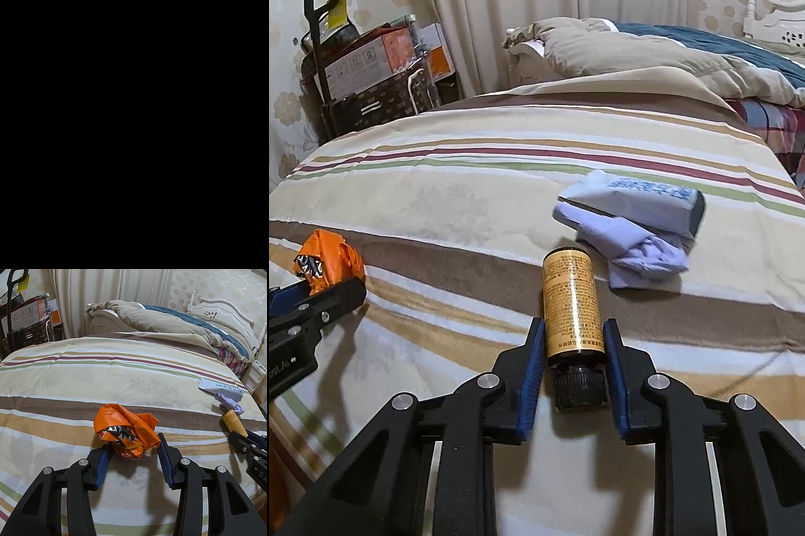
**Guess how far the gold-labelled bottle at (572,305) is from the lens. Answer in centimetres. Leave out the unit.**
11.1

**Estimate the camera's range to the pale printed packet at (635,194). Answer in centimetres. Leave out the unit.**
15.0

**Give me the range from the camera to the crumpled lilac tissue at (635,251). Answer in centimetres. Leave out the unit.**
13.4

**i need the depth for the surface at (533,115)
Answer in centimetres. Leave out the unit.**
29.5

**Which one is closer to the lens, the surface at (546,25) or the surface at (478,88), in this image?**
surface at (546,25)

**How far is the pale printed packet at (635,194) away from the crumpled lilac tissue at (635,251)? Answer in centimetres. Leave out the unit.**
3.8

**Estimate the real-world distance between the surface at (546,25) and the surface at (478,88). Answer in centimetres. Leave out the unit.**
101.0

